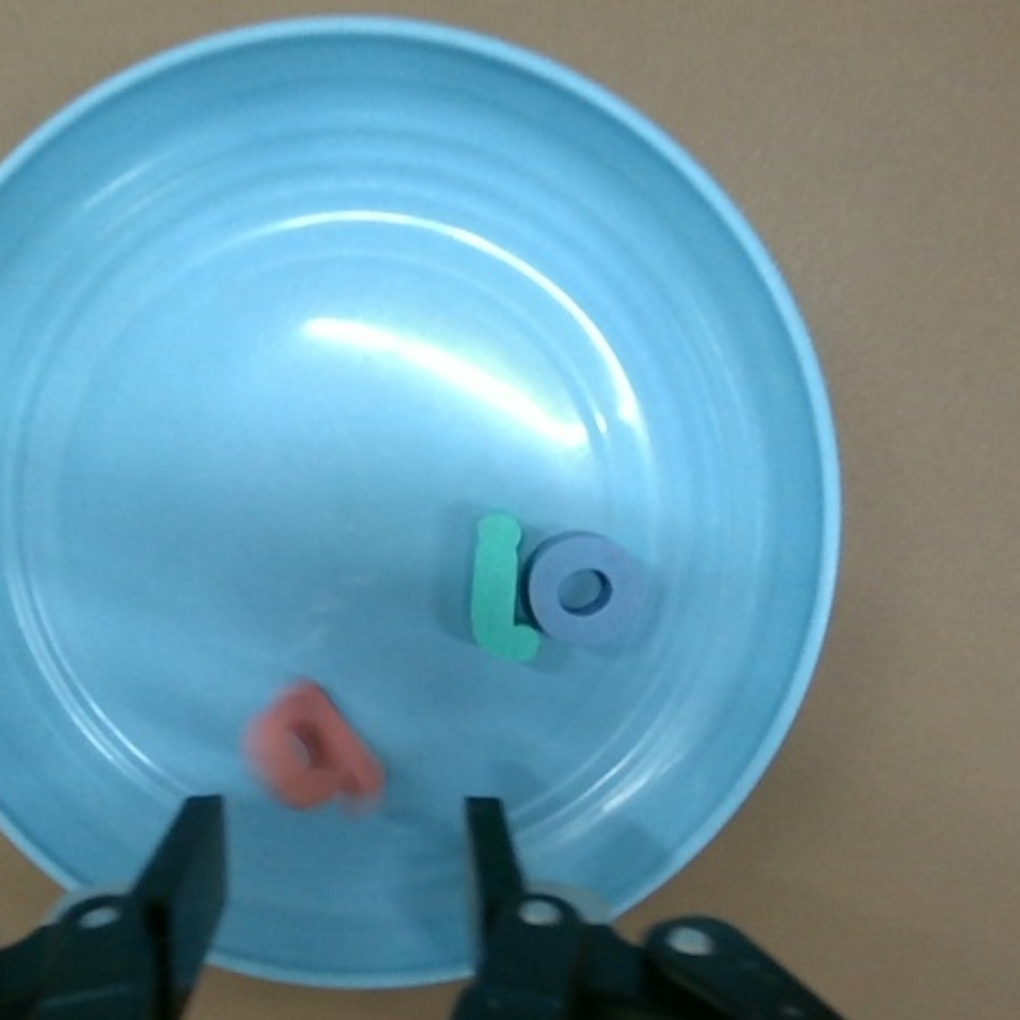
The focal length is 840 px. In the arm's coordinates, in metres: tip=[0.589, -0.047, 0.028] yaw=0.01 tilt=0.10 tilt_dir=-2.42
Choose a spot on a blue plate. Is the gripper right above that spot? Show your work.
Blue plate: at (237, 412)
Going straight down, the gripper lands at: (357, 781)
Gap right in the picture ~ -0.025 m
Gap up in the picture ~ 0.084 m
Picture right, in the arm's axes = (cos(yaw), sin(yaw)) = (cos(0.01), sin(0.01)) = (1.000, 0.010)
Picture up, in the arm's axes = (-sin(yaw), cos(yaw)) = (-0.010, 1.000)
Move = gap right * picture right + gap up * picture up = -0.025 * (1.000, 0.010) + 0.084 * (-0.010, 1.000) = (-0.026, 0.084) m
Target = tip + move = (0.589, -0.047) + (-0.026, 0.084) = (0.563, 0.037) m
Distance to move = sqrt((-0.026)**2 + 0.084**2) = 0.088 m
Lined up (within 0.02 m)? 0.088 >= 0.02, so no
